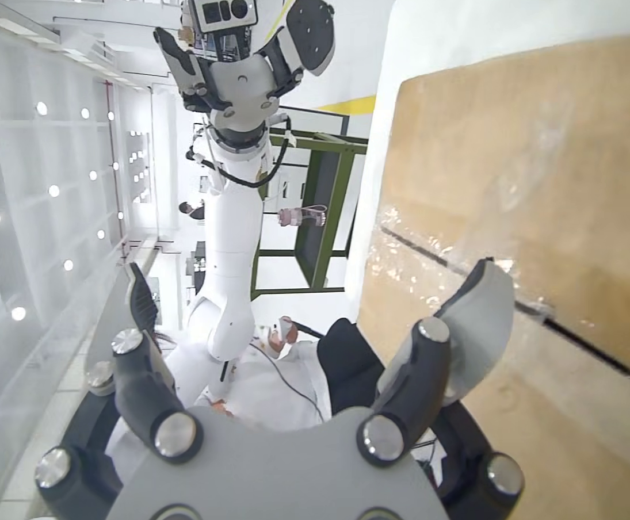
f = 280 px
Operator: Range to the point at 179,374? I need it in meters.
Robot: 0.457
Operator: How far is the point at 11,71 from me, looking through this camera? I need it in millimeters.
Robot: 3232
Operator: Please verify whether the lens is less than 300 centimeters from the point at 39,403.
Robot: No.
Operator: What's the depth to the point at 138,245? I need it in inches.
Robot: 250.1
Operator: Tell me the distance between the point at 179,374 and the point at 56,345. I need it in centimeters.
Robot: 623.0
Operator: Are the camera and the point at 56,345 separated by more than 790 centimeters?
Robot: No.
